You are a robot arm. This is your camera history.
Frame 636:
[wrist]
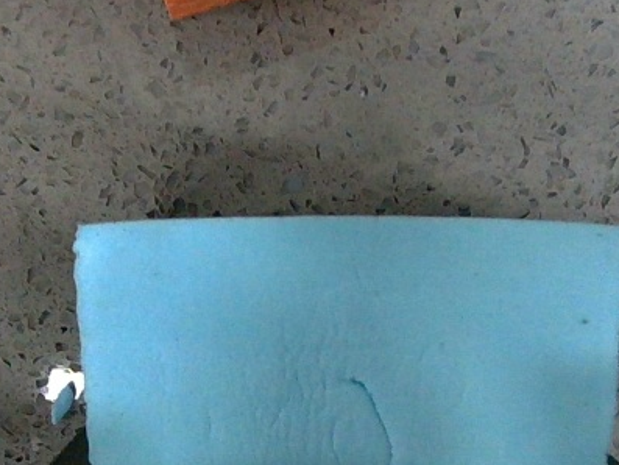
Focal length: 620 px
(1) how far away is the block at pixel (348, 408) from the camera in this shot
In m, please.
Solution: About 0.065 meters.
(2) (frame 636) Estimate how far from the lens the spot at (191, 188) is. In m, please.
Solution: About 0.119 meters.
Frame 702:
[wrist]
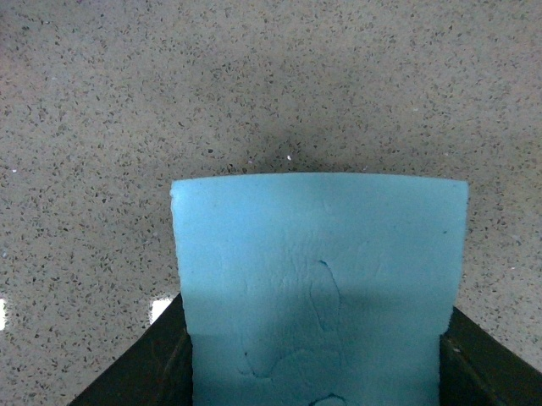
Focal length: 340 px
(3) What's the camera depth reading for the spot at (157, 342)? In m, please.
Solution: About 0.067 meters.
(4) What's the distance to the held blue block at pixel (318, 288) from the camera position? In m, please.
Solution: About 0.068 meters.
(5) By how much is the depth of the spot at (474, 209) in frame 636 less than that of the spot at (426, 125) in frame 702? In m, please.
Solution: 0.090 meters.
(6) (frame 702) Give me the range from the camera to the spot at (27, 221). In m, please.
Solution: About 0.194 meters.
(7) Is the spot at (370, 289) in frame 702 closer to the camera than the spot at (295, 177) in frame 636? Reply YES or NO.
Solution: YES.
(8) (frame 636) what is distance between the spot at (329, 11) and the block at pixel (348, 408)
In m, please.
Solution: About 0.085 meters.
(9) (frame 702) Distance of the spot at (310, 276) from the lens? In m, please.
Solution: About 0.068 meters.
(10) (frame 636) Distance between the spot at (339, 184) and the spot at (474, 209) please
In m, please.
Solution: About 0.028 meters.
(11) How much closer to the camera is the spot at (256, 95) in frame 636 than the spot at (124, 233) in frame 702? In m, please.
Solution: 0.075 meters.
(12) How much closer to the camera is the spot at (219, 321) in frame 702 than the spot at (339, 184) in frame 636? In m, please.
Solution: 0.054 meters.
